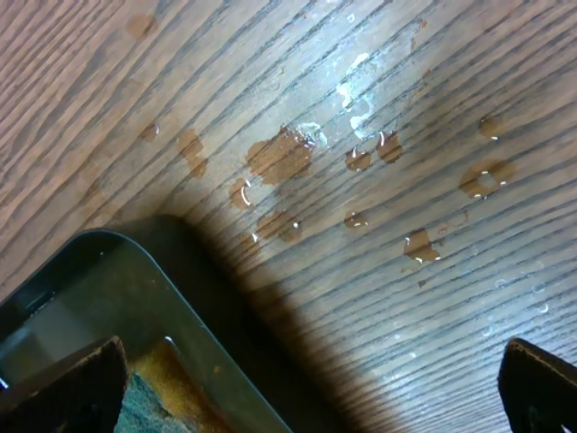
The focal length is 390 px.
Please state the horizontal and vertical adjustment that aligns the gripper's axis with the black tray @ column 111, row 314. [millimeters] The gripper should go 108 millimeters to the left and 64 millimeters down.
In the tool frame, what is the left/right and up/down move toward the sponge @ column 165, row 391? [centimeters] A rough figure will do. The sideways and vertical offset from the gripper's axis to the sponge @ column 165, row 391 is 7 centimeters to the left and 9 centimeters down.
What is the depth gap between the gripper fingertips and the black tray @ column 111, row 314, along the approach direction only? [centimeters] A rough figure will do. Close to 10 centimeters.
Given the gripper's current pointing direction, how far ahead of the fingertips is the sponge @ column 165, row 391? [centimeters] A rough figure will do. About 7 centimeters, forward only.
